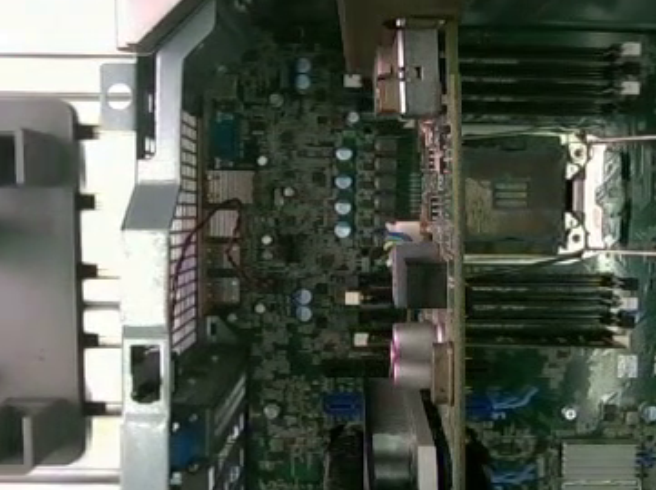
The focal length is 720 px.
Question: For the log: distance between the point at <180, 429> and the point at <491, 49>? [centimeters] A rough figure will do. Digits only.
Answer: 25

Question: I want the one farther from the camera, the point at <387, 26> or the motherboard at <286, 215>.
Answer: motherboard at <286, 215>

Question: Which is at a greater distance from the camera, the point at <491, 49> or the point at <180, 429>?
Answer: point at <491, 49>

Question: the depth at the point at <288, 412>? [centimeters] A rough figure will do. Digits only.
Answer: 40

Question: What depth does the camera see the point at <66, 267> at? [centimeters] A rough figure will do. Digits only.
Answer: 41

Question: Is the point at <631, 300> out past 20 centimetres from the camera? Yes or no?
Answer: Yes.

Question: I want to know how far the point at <596, 82> is from the camera. [centimeters] A rough figure will do. Digits only.
Answer: 38

